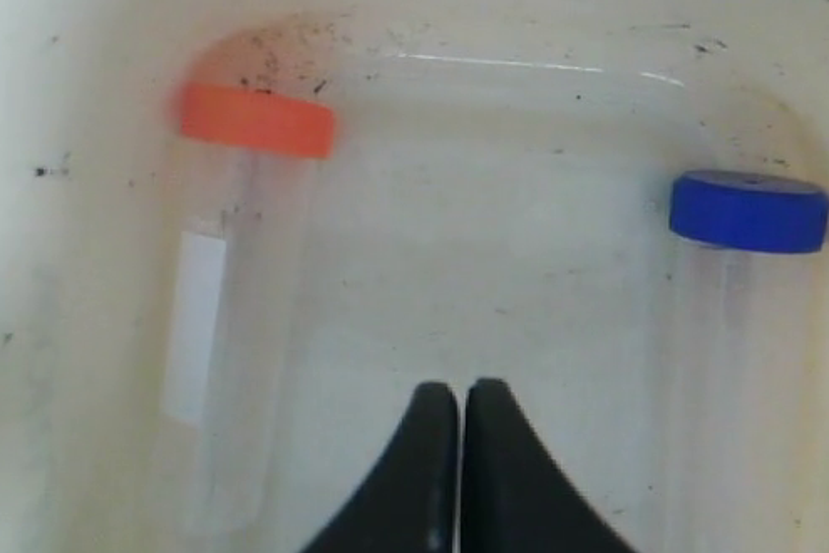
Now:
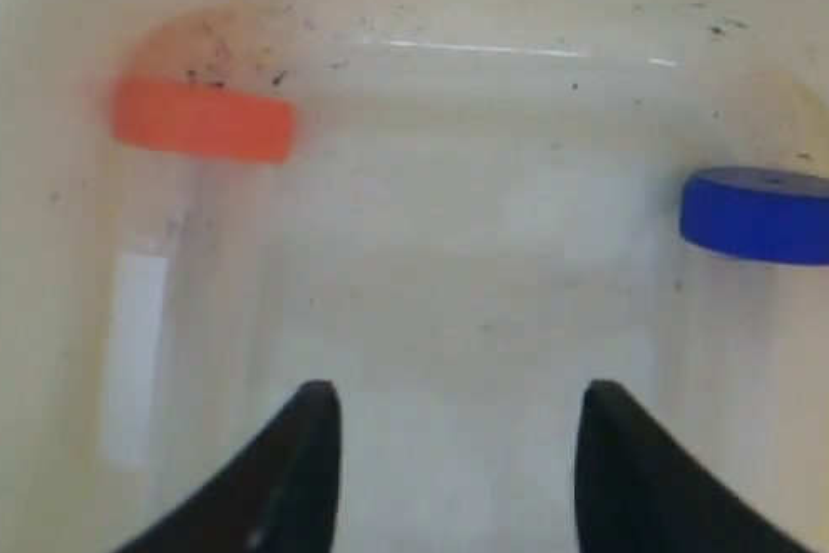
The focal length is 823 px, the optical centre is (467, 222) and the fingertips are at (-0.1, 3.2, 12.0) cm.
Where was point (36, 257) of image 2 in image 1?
[117, 234]
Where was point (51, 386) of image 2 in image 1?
[124, 347]
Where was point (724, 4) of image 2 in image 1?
[704, 25]
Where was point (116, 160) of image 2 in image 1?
[179, 154]
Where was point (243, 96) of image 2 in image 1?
[291, 100]
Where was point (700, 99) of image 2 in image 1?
[688, 109]
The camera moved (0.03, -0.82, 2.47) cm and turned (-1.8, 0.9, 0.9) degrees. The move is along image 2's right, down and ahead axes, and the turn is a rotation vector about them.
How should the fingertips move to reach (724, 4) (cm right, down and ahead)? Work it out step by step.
In image 1: (704, 25)
Lens distortion: small
Corrected for the turn = (704, 25) rotated by (1.8, -0.9, -0.9) degrees = (689, -5)
Disparity in x = 689 − 724 = -35 px
Pixels from centre = 689 − 467 = 222 px
Depth = (focal length × move right − pixels from centre × move ahead) / disparity = (823 × 0.03 − 222 × 2.47) / (-35) = (24.69 − 548.34) / (-35) = -523.65 / (-35) = 15.0 cm
Right of the camera = (x − centre x) × depth / focal length = (724 − 467) × 15.0 / 823 = 4.7 cm
Down from the camera = (y − centre y) × depth / focal length = (4 − 222) × 15.0 / 823 = -4.0 cm
From the fingertips = (right, down, depth) − fingertips = (4.7, -4.0, 15.0) − (-0.1, 3.2, 12.0) = (4.8, -7.2, 3.0) cm
Would closing now pinch that exact spot? no
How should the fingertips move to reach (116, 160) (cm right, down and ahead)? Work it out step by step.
In image 1: (179, 154)
Lens distortion: small
Corrected for the turn = (179, 154) rotated by (1.8, -0.9, -0.9) degrees = (162, 132)
Disparity in x = 162 − 116 = 46 px
Pixels from centre = 162 − 467 = -305 px
Depth = (focal length × move right − pixels from centre × move ahead) / disparity = (823 × 0.03 − (-305) × 2.47) / 46 = (24.69 − (-753.35)) / 46 = 778.04 / 46 = 16.9 cm
Right of the camera = (x − centre x) × depth / focal length = (116 − 467) × 16.9 / 823 = -7.2 cm
Down from the camera = (y − centre y) × depth / focal length = (160 − 222) × 16.9 / 823 = -1.3 cm
From the fingertips = (right, down, depth) − fingertips = (-7.2, -1.3, 16.9) − (-0.1, 3.2, 12.0) = (-7.1, -4.5, 4.9) cm
Would closing now pinch that exact spot? no
